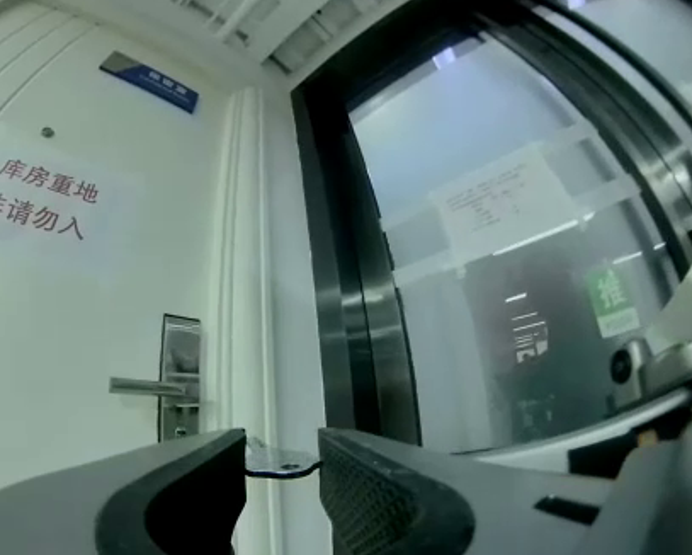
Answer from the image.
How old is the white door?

I can't tell its age from here.

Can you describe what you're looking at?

I'm looking up at a white door with a metal lever handle and a paper sign in red Chinese characters, next to a dark-framed glass panel with a notice and a green sticker on it, with my gripper's jaws at the bottom of the view.

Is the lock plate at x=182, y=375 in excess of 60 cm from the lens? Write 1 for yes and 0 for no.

0

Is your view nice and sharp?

No, it's rather soft, and the small print on the notice is too blurry to read.

